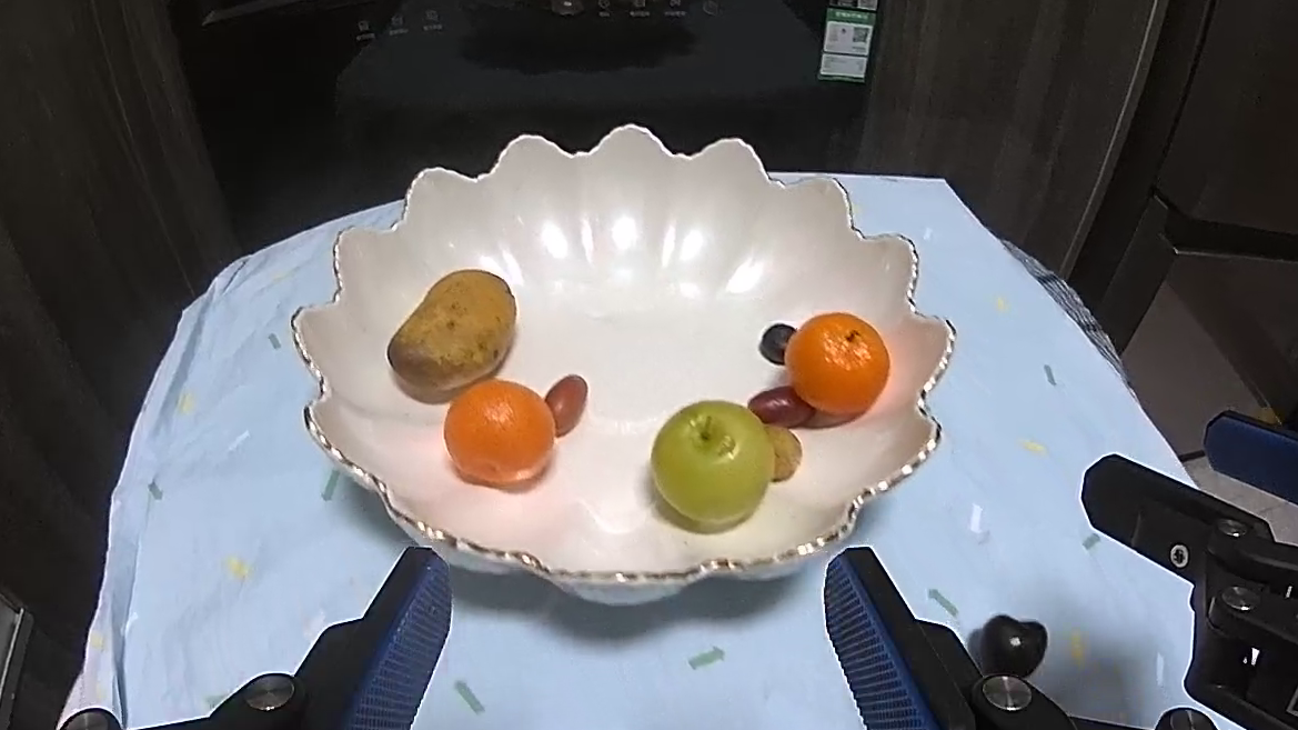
**Question:** Would a gripper moving from the mango @ column 454, row 336 to the green apple @ column 713, row 463 need to go rightward in the frame?
**Answer:** yes

**Question:** Suppose you stand behind the camera facing the same way. Which shoulder, left or right, is the mango @ column 454, row 336 farther from?
**Answer:** right

